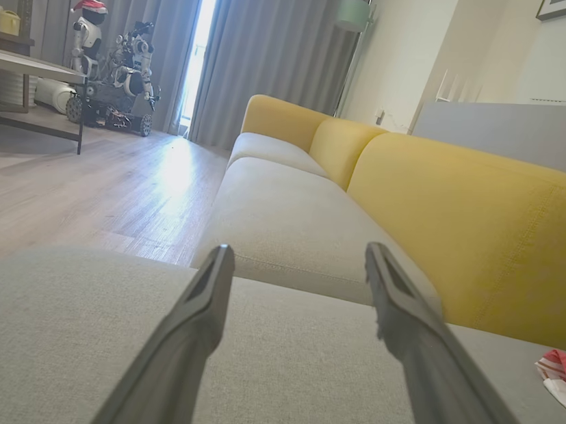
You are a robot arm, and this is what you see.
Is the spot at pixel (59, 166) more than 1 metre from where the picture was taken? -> Yes.
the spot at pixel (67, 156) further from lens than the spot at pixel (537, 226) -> Yes.
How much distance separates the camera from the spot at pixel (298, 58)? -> 3.58 metres.
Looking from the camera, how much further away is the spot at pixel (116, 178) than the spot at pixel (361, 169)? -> 0.25 metres.
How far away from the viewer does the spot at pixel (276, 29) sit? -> 3.48 metres.
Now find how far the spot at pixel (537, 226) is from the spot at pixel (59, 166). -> 2.04 metres.
